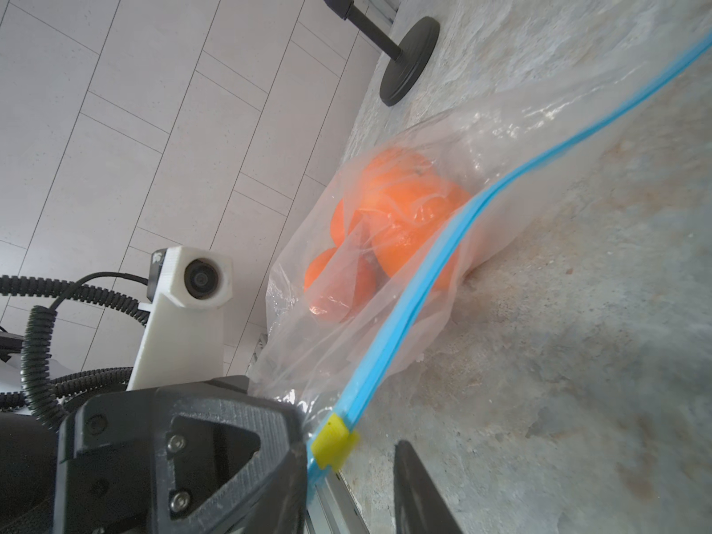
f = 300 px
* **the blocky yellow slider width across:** 1.1 centimeters
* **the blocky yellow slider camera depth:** 9.0 centimeters
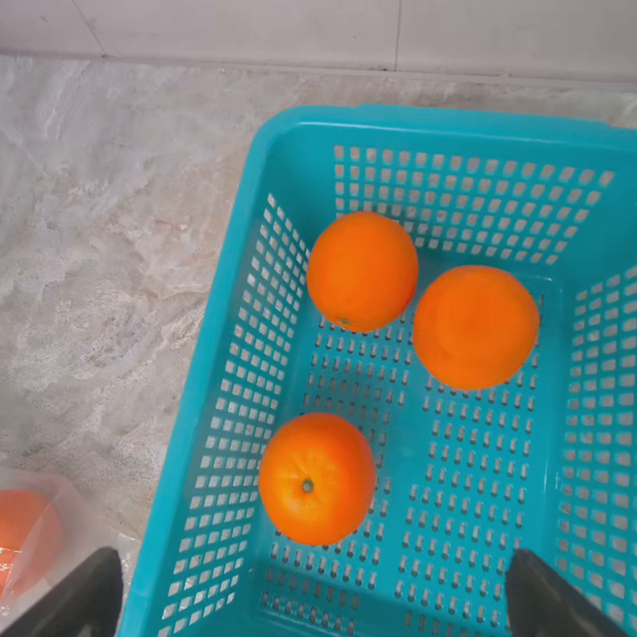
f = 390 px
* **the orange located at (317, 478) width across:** 7.4 centimeters
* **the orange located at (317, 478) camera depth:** 23.6 centimeters
